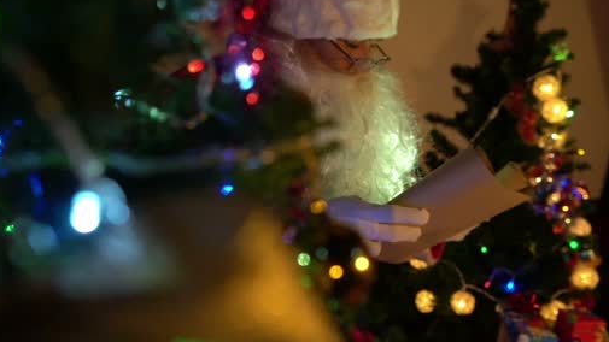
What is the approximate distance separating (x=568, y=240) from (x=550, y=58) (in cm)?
35

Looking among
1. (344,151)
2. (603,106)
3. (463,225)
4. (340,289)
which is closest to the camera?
(340,289)

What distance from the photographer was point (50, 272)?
37 cm

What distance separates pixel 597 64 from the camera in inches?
84.7

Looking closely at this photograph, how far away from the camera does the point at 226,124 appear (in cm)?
45

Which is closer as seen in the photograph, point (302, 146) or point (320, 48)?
point (302, 146)

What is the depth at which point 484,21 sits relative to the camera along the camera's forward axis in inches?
72.5

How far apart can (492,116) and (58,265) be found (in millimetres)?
930

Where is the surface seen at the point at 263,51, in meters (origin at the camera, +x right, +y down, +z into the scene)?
(-0.06, -0.18, 0.91)

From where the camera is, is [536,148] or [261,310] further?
[536,148]

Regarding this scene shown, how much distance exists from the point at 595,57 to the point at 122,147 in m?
2.10

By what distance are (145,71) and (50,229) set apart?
0.12 meters

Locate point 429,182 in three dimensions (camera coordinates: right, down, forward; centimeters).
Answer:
(17, 2, 82)

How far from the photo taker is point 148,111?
1.38ft

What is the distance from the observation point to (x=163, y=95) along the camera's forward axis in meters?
0.45

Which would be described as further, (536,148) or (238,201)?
(536,148)

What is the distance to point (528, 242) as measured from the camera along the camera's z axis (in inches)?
46.9

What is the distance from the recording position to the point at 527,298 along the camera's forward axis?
120cm

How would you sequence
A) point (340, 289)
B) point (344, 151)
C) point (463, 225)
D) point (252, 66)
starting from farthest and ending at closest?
1. point (344, 151)
2. point (463, 225)
3. point (252, 66)
4. point (340, 289)

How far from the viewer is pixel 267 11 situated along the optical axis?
99cm

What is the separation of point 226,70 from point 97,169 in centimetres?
20

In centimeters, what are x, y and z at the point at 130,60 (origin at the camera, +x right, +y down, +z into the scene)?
(-11, -7, 37)

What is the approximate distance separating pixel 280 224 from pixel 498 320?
0.96 m
